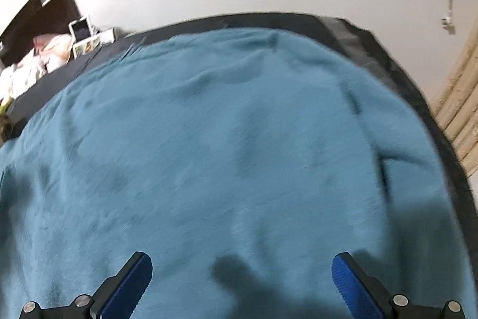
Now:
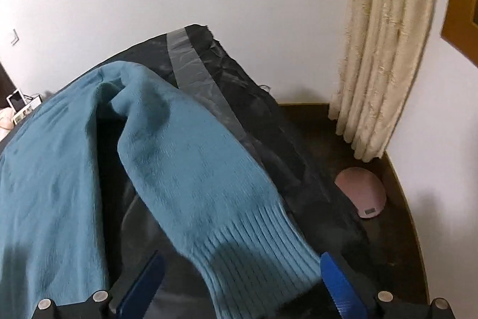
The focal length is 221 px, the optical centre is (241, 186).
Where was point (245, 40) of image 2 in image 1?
hidden
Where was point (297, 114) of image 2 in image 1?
hidden
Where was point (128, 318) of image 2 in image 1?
on the gripper
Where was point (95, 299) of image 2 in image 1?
on the gripper
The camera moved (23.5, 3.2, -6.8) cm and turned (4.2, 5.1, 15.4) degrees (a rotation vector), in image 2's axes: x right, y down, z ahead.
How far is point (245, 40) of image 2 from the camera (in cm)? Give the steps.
Same point in image 1: hidden, so can't triangulate
Depth by eye ≈ 78.2 cm
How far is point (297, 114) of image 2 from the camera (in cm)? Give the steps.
Same point in image 1: hidden, so can't triangulate
Depth by eye ≈ 113.6 cm
